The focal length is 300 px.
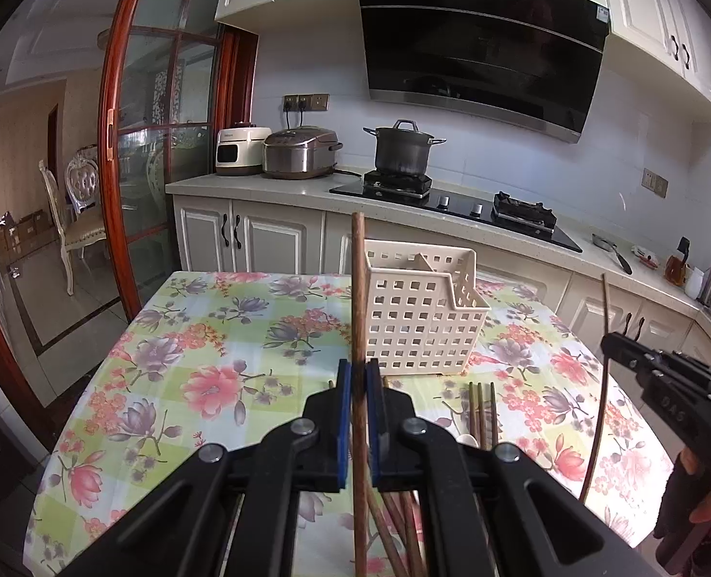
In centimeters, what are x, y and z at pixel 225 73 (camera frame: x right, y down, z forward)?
(-71.3, -117.8, 120.2)

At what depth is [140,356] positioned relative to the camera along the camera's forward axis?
0.327 m

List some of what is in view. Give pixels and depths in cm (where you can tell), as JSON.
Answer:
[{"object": "brown wooden chopstick", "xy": [359, 292]}, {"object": "floral tablecloth", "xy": [206, 345], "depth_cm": 37.2}]

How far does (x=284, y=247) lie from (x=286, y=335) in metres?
0.623

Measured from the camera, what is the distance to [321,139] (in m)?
1.084

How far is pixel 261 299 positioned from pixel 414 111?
1.115 meters

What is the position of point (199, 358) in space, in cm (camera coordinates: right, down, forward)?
(-20.6, 9.1, 34.8)

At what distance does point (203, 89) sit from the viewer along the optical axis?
118.3 cm

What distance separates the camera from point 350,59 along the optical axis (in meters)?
1.112

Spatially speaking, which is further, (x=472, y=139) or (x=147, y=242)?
(x=147, y=242)

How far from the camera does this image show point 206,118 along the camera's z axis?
1302 mm

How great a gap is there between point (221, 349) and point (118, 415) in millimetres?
171

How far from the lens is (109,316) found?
4.833ft

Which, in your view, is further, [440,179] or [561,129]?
[440,179]

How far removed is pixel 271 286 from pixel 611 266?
2.958ft

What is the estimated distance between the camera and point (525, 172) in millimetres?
1075

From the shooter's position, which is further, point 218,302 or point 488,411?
point 218,302

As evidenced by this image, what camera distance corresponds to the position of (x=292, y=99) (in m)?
1.296
